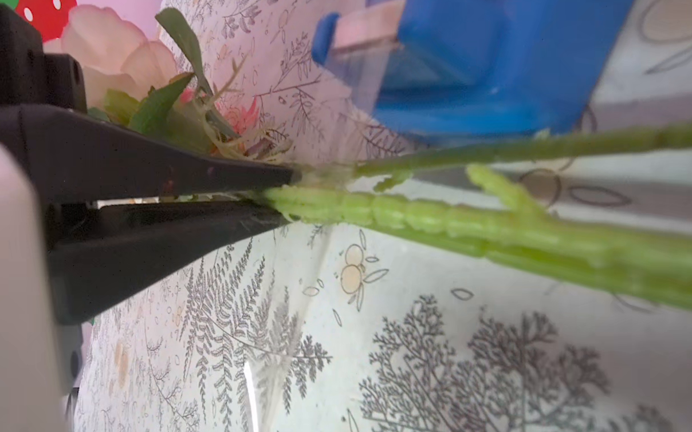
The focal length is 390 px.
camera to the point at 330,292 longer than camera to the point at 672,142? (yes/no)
Yes.

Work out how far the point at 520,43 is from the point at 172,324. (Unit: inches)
10.5 inches.

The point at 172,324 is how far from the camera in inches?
10.5 inches.

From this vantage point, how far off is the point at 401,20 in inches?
3.2 inches.

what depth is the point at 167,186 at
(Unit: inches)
3.7 inches.

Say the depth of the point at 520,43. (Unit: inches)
3.3 inches.

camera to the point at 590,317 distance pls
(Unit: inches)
3.5 inches.

